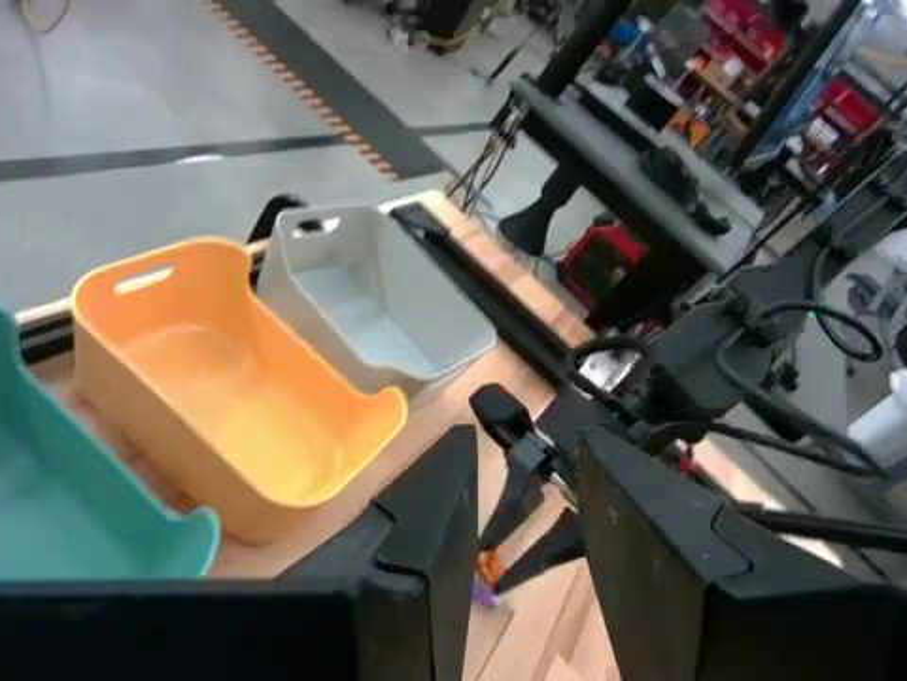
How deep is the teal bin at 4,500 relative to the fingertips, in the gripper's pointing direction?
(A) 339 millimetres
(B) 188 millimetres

(B)

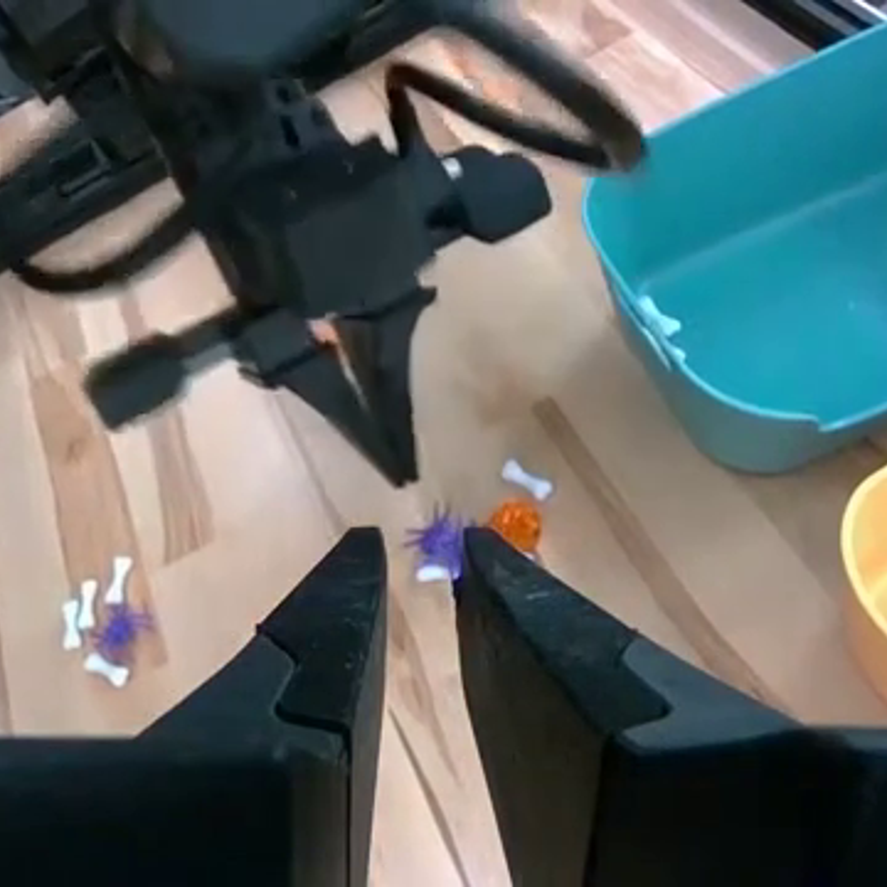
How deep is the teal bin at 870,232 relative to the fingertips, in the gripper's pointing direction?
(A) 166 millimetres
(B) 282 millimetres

(B)

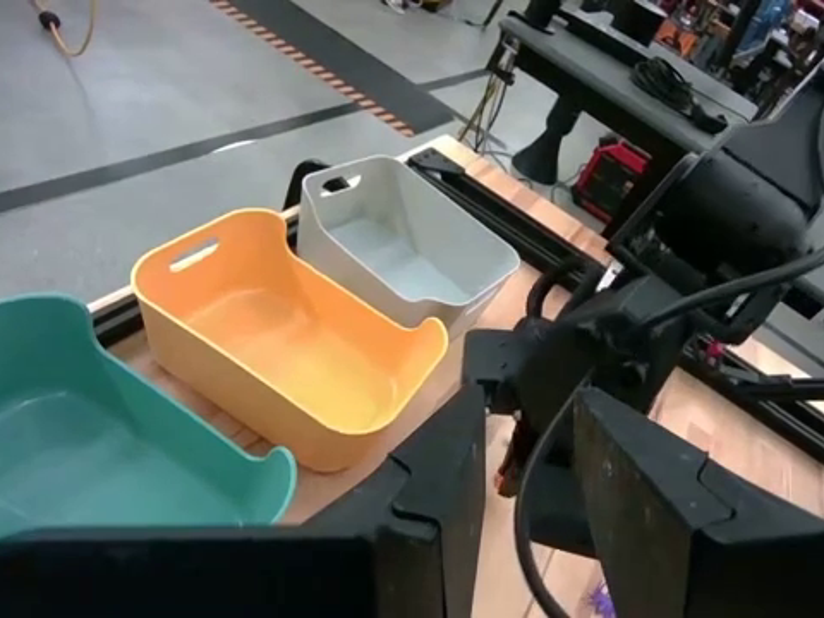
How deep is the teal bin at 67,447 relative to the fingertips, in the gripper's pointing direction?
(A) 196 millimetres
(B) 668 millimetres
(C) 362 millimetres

(A)

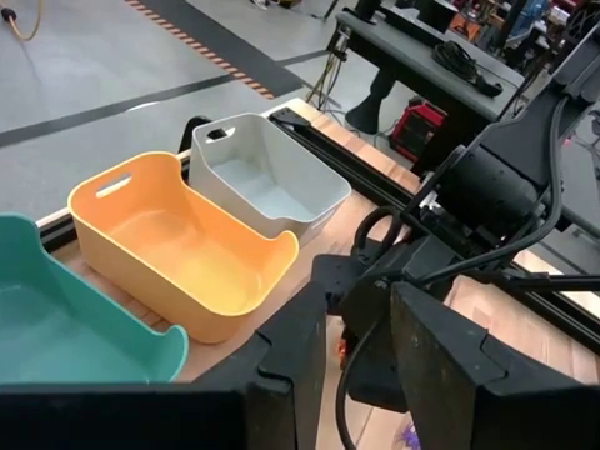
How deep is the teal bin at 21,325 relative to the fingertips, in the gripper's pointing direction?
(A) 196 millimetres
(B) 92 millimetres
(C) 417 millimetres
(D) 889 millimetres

(A)

